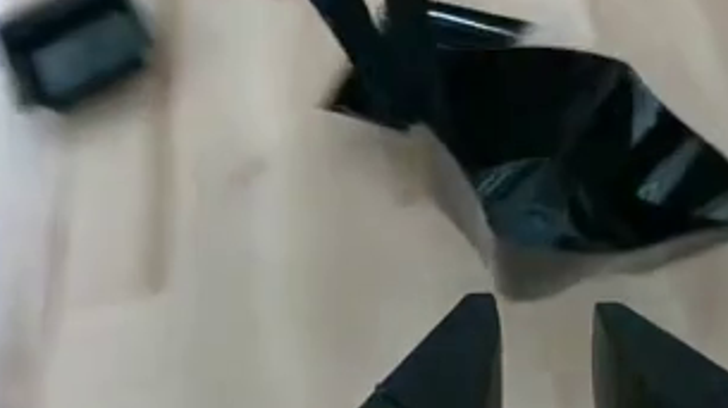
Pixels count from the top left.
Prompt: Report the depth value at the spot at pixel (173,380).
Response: Depth: 0.277 m.

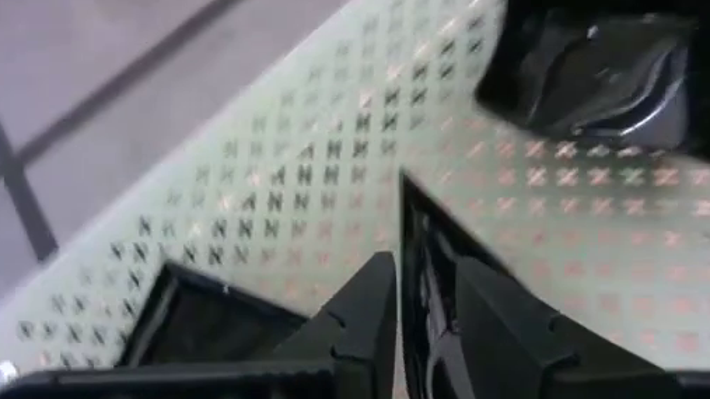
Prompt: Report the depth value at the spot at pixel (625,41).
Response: Depth: 0.155 m.

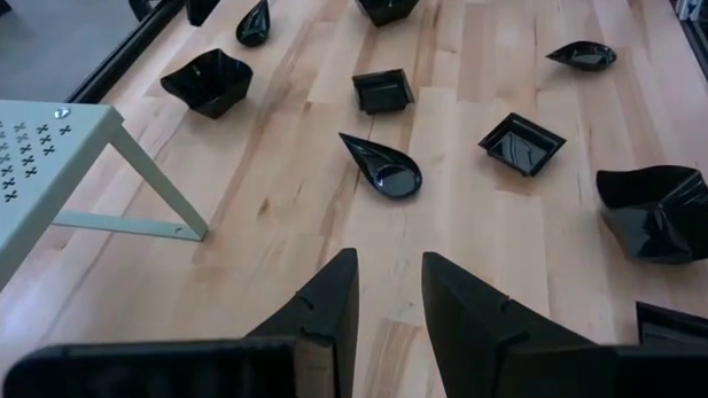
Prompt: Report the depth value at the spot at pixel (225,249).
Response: Depth: 0.340 m.

